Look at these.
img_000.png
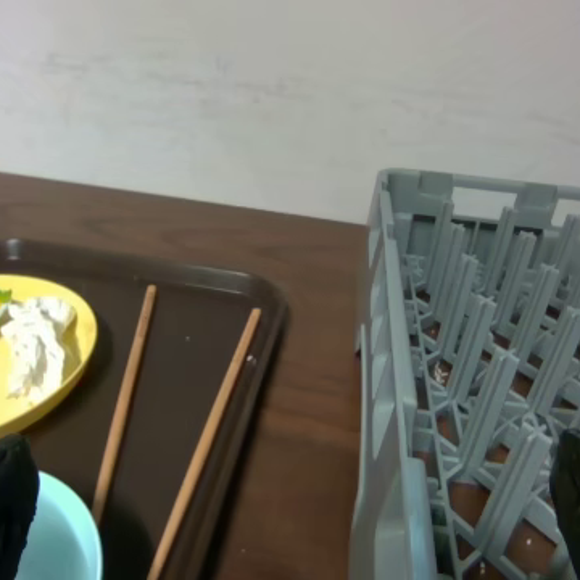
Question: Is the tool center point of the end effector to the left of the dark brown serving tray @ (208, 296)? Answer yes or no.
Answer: no

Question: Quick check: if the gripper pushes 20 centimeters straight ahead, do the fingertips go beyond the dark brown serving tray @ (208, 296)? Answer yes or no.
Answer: no

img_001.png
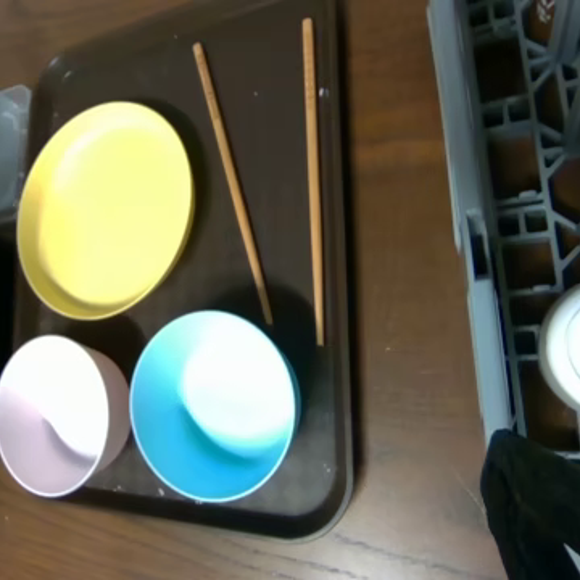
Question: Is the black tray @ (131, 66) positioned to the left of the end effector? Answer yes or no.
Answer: yes

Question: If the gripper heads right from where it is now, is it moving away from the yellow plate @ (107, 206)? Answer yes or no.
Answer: yes

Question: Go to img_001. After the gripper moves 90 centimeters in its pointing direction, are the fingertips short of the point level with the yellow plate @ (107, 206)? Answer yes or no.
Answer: no

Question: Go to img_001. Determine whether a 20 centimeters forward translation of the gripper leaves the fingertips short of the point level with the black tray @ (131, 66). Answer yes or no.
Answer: yes

